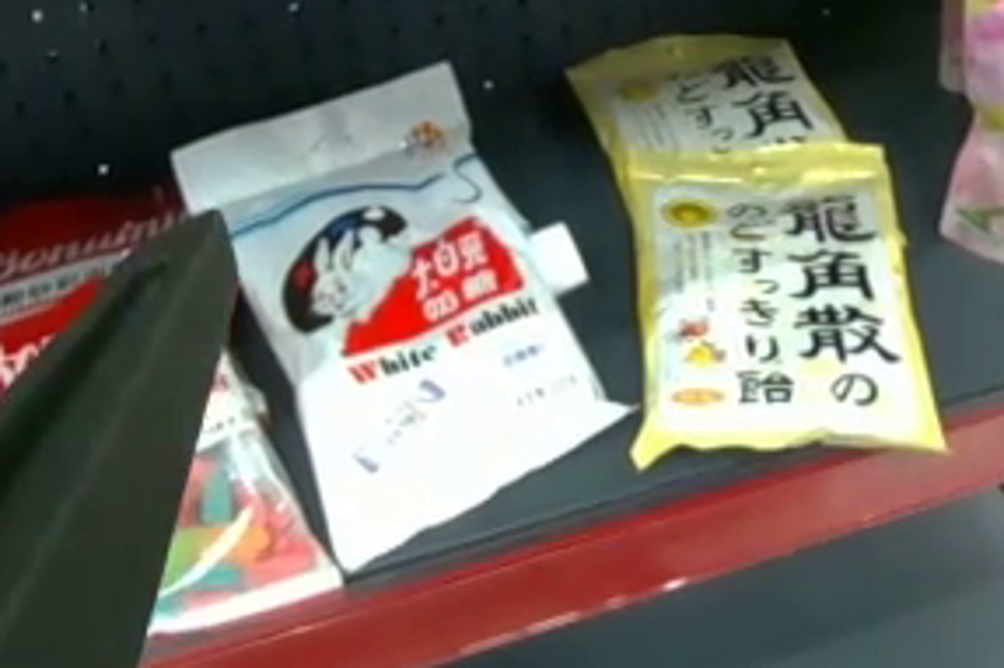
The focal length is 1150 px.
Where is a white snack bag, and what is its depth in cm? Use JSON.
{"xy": [393, 278], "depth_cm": 50.3}
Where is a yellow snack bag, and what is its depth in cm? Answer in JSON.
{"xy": [774, 285], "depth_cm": 52.6}
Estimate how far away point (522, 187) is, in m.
0.602
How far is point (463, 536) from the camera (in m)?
0.464
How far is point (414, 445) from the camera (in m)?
0.469
